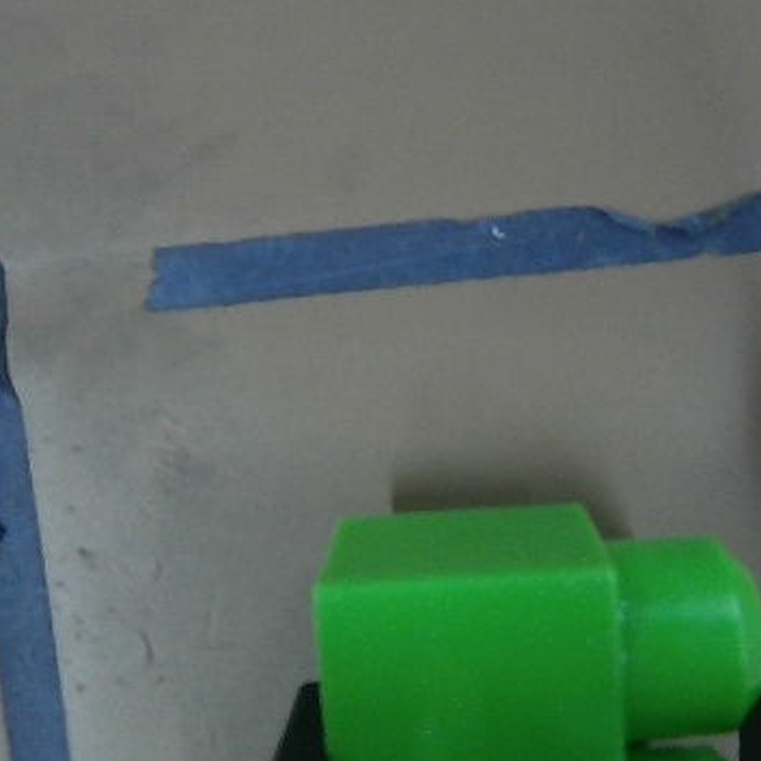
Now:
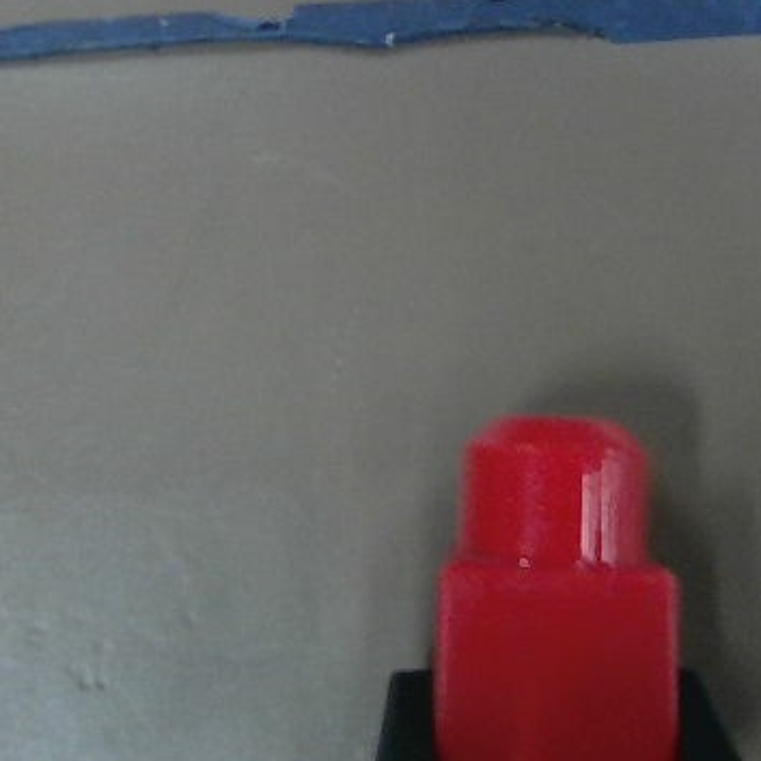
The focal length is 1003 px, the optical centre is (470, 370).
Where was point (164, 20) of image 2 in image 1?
out of view
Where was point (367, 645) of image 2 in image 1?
out of view
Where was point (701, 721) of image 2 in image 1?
on the gripper
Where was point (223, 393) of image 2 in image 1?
out of view
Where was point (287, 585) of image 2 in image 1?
out of view
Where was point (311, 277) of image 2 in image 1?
out of view
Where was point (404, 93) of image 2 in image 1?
out of view
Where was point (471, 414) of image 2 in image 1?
out of view
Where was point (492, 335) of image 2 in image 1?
out of view
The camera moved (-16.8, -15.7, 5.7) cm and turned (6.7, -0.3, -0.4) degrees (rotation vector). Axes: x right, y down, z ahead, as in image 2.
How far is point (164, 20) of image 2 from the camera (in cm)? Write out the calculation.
In image 1: out of view, so can't triangulate
Estimated depth ≈ 16.9 cm
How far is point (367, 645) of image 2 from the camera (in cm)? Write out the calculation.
In image 1: out of view, so can't triangulate
Estimated depth ≈ 16.2 cm
